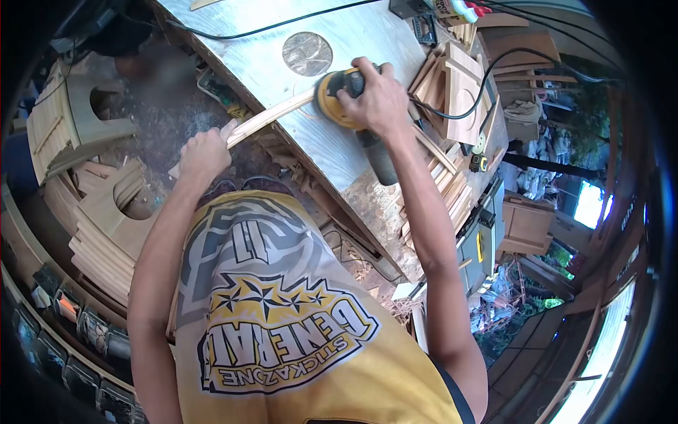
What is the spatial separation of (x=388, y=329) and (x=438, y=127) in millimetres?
510

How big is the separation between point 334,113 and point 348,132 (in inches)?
3.71

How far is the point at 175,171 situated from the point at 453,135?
1.935ft

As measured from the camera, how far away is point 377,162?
0.430 m

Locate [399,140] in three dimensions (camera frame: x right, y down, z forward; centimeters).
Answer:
(9.8, -11.6, 28.2)

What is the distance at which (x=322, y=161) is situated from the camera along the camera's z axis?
467 mm

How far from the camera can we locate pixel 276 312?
0.244m

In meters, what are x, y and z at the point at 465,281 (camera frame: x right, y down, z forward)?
(0.807, 0.349, 1.083)

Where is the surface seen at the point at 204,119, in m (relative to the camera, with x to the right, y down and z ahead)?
(-0.672, -0.553, 0.929)

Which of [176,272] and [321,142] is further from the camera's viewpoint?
[321,142]

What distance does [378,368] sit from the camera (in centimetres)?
17.9

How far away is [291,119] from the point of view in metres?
0.399

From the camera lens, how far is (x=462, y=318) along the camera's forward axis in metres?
0.235

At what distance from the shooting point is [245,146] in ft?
3.605

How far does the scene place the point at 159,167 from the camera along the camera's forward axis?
0.884 meters

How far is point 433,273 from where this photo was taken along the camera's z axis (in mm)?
321

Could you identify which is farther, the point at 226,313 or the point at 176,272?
the point at 176,272

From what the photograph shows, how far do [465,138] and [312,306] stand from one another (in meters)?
0.527

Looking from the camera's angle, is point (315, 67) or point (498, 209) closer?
point (315, 67)

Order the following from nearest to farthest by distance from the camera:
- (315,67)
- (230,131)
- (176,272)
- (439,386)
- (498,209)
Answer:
(439,386)
(176,272)
(230,131)
(315,67)
(498,209)

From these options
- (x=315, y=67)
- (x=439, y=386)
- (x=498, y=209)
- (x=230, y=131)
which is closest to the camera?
(x=439, y=386)

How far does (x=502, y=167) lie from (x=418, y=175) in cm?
416.7

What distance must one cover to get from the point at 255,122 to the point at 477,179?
0.914m
